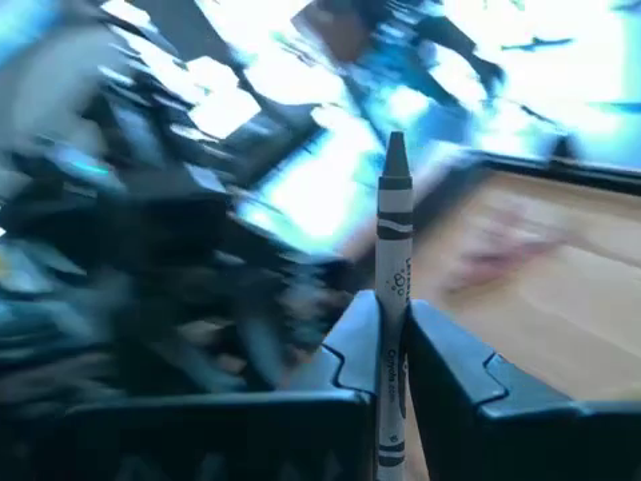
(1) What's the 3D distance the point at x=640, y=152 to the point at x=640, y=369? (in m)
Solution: 1.753
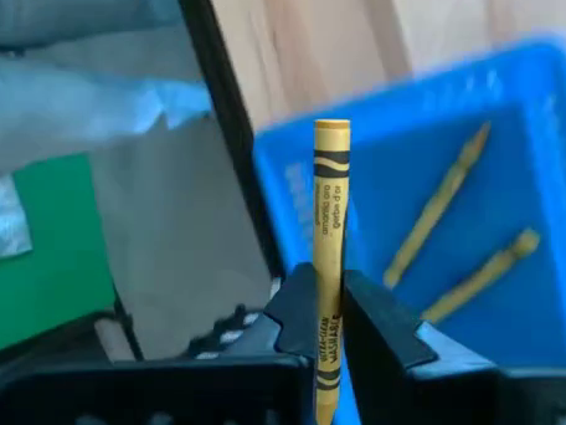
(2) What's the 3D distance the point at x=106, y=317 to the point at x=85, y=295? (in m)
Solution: 0.172
